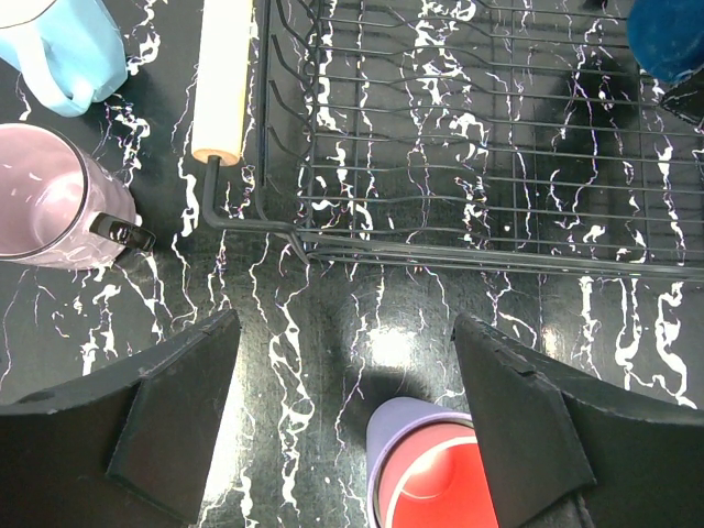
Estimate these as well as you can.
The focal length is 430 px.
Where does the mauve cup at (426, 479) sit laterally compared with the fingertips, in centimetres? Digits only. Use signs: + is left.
-4.9
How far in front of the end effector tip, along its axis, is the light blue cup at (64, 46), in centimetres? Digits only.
20.8
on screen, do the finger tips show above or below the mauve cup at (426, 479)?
above
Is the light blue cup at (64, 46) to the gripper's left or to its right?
left
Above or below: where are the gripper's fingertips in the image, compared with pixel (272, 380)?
above
